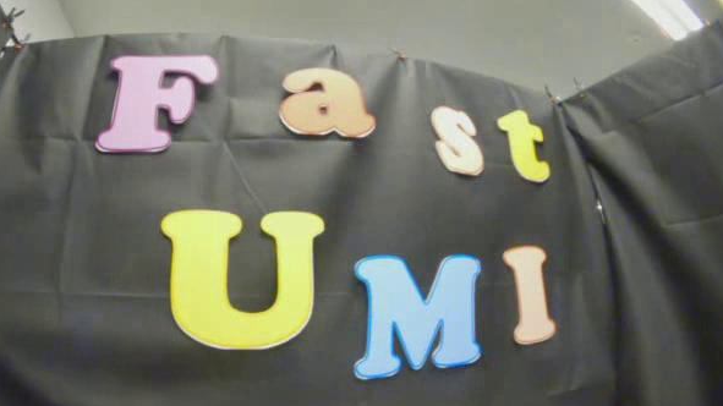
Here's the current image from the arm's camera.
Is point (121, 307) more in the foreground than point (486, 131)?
Yes.
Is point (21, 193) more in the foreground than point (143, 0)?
Yes.
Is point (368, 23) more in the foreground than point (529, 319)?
No.
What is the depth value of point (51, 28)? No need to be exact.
1.6 m.
